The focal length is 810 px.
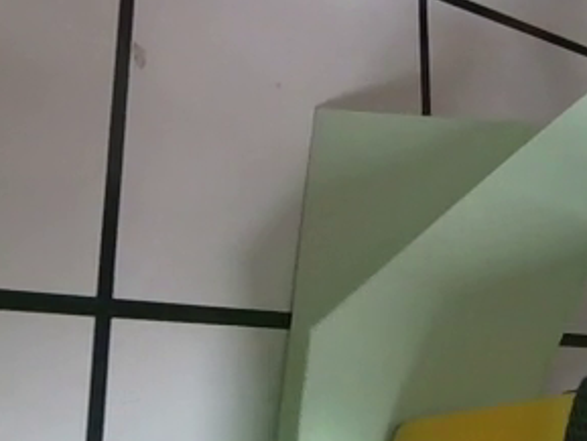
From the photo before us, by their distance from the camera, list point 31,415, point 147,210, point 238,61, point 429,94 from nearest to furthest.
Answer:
1. point 31,415
2. point 147,210
3. point 238,61
4. point 429,94

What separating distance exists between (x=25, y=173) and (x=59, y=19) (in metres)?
0.035

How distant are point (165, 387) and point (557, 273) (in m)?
0.101

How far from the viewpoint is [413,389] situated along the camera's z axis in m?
0.195

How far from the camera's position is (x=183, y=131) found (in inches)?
7.18

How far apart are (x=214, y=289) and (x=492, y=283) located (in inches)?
2.61

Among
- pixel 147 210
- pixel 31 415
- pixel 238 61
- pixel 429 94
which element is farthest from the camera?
pixel 429 94

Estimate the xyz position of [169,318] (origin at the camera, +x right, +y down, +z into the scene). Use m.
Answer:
(-0.027, 0.021, 0.176)

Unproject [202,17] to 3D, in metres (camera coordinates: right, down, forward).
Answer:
(-0.022, -0.049, 0.189)

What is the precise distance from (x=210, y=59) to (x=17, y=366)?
83mm

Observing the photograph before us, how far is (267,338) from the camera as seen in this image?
0.632 feet

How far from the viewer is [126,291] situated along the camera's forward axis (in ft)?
0.556

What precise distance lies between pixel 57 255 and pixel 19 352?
0.80 inches

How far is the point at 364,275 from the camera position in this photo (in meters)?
0.208

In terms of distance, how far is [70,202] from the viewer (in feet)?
0.533

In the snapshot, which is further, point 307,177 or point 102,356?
point 307,177

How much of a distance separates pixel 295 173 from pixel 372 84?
4.0 cm

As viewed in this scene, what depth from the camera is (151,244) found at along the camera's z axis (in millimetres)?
174

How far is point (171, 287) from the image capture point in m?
0.177

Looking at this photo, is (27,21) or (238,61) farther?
(238,61)

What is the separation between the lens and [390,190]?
219mm

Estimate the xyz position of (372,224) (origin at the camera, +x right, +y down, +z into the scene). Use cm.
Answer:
(2.0, 0.1, 21.4)
